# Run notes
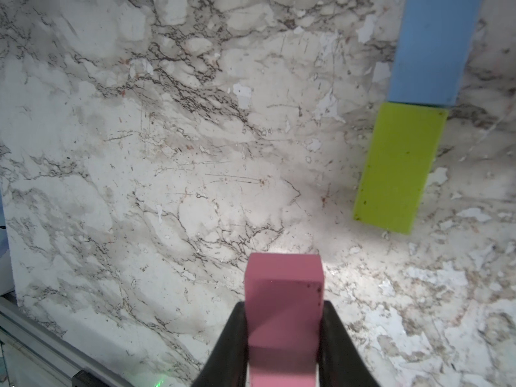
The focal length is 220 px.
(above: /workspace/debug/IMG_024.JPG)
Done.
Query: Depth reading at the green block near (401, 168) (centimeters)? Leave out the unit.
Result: 10
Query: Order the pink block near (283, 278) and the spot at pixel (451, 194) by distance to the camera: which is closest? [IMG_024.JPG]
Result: pink block near (283, 278)
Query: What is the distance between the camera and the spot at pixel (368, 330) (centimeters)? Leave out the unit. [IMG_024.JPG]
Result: 14
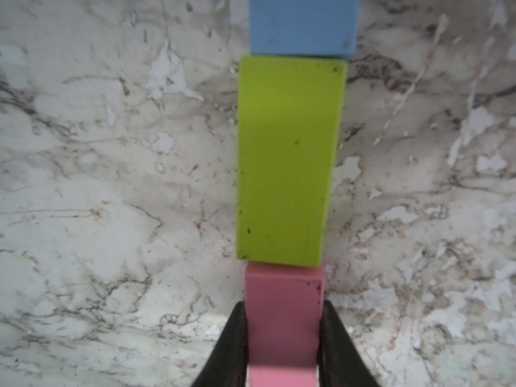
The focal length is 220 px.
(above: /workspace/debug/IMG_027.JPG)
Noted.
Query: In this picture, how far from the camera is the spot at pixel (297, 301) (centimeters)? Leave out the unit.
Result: 8
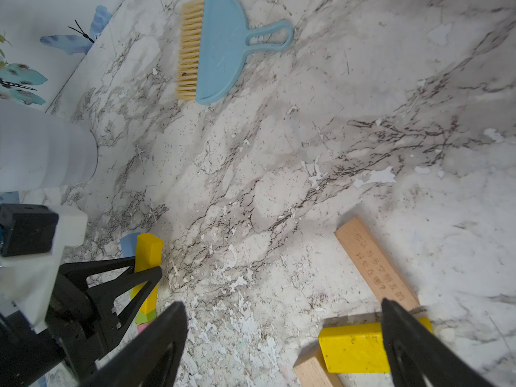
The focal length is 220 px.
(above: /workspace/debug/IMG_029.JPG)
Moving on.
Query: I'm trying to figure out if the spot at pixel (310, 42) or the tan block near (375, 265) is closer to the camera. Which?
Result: tan block near (375, 265)
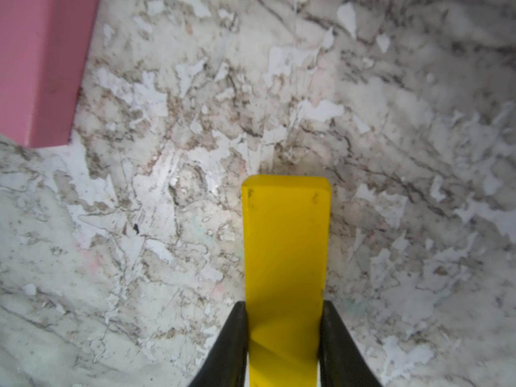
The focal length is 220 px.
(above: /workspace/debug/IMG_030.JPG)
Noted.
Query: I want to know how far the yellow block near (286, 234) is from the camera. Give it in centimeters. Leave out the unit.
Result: 7
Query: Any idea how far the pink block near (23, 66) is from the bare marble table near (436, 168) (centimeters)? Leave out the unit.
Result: 15
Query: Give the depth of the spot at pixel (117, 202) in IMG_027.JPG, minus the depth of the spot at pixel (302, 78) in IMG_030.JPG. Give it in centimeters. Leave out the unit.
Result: 2
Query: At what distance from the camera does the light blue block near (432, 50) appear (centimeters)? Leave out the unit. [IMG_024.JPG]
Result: 9
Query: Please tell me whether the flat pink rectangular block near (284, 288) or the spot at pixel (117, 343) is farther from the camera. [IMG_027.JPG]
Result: spot at pixel (117, 343)
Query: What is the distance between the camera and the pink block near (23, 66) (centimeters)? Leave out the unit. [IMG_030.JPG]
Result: 8
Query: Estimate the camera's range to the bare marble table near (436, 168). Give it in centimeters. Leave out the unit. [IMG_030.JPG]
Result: 7
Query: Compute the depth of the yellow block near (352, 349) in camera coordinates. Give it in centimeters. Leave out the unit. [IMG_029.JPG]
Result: 18
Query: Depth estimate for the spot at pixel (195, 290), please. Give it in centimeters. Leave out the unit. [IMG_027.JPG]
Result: 10
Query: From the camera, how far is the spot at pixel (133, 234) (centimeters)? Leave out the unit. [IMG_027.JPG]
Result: 10
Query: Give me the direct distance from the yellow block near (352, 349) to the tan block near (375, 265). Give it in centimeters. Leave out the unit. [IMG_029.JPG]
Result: 7
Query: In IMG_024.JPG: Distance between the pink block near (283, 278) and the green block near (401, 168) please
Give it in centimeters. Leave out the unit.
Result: 8
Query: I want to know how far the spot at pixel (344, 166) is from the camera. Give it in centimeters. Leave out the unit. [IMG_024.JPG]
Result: 13
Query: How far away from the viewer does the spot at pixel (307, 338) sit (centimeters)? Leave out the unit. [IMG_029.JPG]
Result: 21
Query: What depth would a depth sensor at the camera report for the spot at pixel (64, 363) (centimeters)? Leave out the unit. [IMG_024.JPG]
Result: 32
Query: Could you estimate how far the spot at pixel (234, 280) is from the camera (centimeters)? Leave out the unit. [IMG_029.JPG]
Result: 26
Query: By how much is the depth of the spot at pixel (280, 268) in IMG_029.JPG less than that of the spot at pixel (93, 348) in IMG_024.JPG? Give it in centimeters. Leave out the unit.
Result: 6
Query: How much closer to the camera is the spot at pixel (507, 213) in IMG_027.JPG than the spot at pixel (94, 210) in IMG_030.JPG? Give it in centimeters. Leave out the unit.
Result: 4
